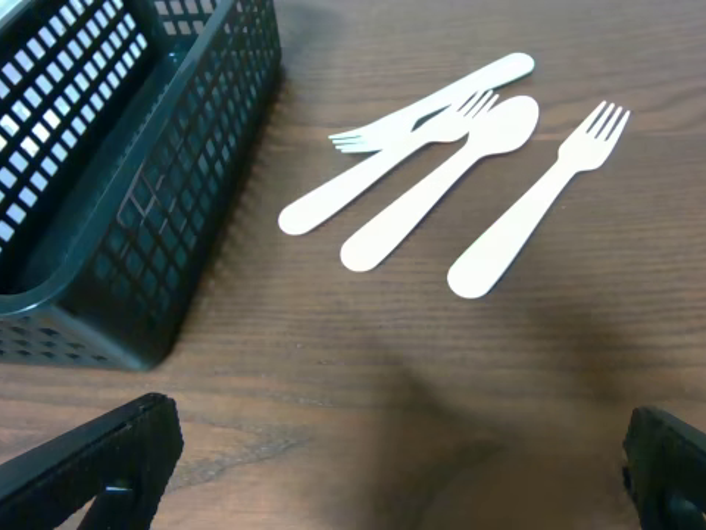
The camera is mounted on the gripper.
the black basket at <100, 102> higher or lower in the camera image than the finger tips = higher
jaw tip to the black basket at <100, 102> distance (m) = 0.331
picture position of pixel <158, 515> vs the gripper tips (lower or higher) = lower
